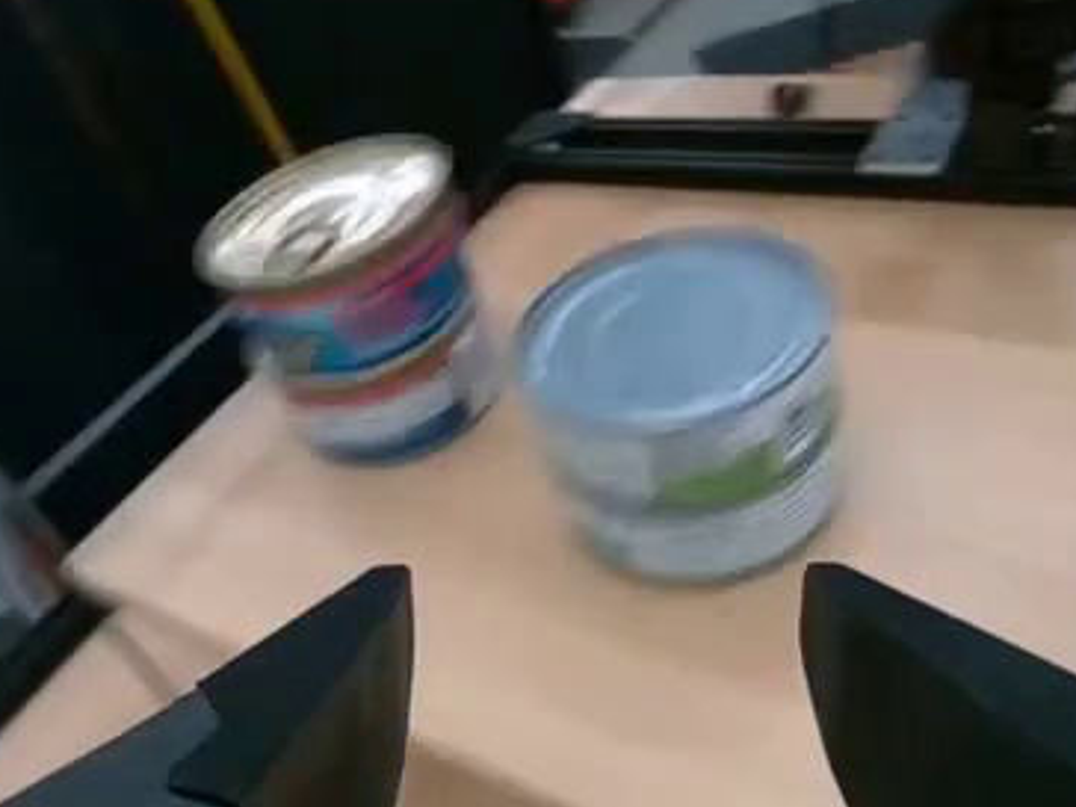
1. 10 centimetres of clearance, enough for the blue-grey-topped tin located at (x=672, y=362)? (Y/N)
Y
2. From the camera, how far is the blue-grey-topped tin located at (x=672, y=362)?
9.8 inches
